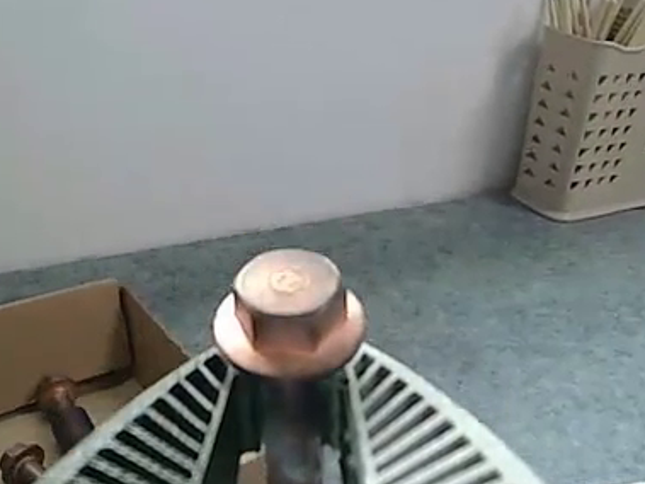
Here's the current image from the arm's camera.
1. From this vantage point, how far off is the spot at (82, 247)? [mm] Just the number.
531
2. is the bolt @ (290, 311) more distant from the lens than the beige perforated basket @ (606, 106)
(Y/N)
N
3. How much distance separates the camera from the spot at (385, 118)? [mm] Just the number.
622
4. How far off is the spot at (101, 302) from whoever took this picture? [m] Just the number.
0.403
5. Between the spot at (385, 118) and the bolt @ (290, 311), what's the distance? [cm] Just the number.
53.0
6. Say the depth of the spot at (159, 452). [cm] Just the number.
9.8
